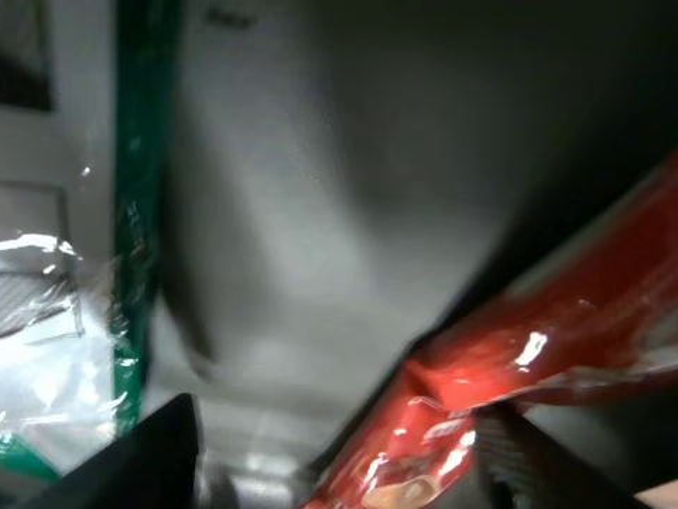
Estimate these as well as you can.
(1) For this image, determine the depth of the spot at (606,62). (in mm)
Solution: Roughly 65 mm.
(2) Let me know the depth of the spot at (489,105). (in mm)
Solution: Roughly 68 mm.
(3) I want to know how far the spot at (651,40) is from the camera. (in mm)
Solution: Roughly 64 mm.
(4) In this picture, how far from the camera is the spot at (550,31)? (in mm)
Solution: Roughly 63 mm.
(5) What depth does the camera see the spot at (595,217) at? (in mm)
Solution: Roughly 81 mm.
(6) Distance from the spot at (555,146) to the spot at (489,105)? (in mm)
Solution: Roughly 14 mm.
